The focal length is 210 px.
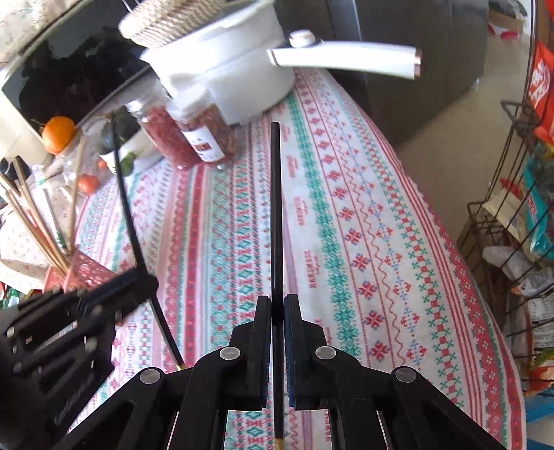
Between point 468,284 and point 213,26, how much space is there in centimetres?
41.3

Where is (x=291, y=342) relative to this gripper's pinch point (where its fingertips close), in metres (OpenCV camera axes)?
(0.004, 0.004, -0.042)

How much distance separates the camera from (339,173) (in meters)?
0.296

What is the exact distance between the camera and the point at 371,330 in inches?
7.85

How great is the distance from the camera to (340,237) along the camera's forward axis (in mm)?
255

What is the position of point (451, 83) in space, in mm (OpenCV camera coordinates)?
(599, -517, 617)

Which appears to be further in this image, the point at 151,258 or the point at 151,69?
the point at 151,69

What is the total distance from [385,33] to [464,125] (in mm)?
539

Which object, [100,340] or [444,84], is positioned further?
[444,84]

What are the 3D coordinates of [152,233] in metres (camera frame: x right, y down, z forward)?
(-0.183, 0.001, 0.339)

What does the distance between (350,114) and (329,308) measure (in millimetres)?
280

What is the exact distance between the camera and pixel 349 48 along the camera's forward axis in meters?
0.258

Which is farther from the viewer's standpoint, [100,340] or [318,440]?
[318,440]

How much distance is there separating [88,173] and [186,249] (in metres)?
0.367

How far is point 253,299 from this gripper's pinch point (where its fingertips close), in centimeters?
12.7

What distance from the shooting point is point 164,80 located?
0.317 metres

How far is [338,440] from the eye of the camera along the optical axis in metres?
0.051

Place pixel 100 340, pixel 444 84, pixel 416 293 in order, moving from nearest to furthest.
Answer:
pixel 100 340
pixel 416 293
pixel 444 84

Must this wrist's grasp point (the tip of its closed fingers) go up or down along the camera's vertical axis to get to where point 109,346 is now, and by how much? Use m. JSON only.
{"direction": "down", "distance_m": 0.020}

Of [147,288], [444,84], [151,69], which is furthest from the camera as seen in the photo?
[444,84]

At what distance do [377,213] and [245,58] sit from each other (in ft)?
0.898

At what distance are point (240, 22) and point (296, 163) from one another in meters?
0.207

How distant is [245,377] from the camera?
0.073 meters

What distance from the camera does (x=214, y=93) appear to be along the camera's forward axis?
0.326 meters

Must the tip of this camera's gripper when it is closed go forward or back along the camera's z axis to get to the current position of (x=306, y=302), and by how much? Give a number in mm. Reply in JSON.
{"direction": "forward", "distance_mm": 103}

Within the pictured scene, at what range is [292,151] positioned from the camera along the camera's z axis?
1.108ft

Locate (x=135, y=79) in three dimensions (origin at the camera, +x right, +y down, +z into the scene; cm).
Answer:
(-34.4, -37.0, 46.3)
